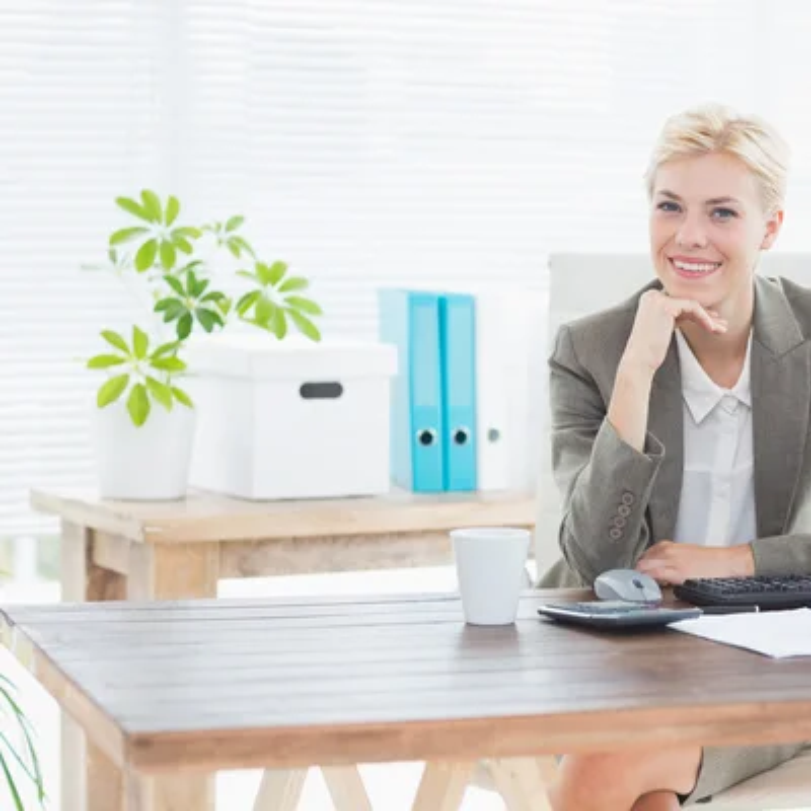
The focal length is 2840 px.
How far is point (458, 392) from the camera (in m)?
5.041
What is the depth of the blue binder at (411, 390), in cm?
504.9
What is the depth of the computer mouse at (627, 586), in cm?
327.2
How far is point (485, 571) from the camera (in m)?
3.113
